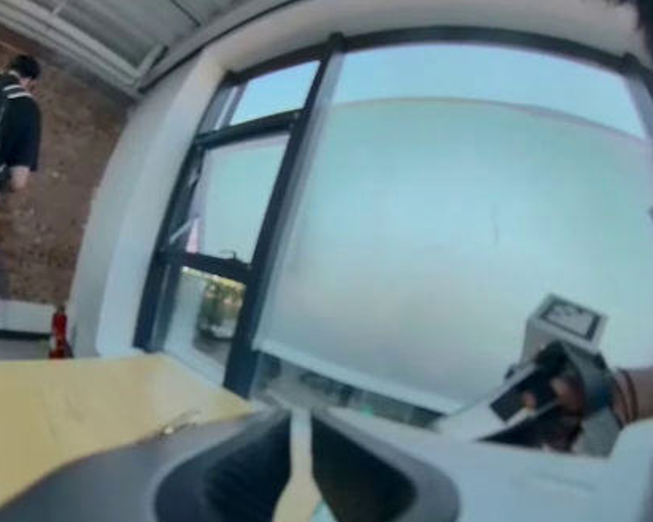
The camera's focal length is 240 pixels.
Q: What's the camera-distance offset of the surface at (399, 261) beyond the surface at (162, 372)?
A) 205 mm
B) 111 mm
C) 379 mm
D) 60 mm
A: C
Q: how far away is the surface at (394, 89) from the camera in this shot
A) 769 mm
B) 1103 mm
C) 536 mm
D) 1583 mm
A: B
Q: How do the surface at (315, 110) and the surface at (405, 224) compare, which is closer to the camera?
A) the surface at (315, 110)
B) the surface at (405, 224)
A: B
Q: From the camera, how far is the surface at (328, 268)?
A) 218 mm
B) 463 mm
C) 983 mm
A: C
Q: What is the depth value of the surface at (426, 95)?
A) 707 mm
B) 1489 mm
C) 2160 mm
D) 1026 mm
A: D
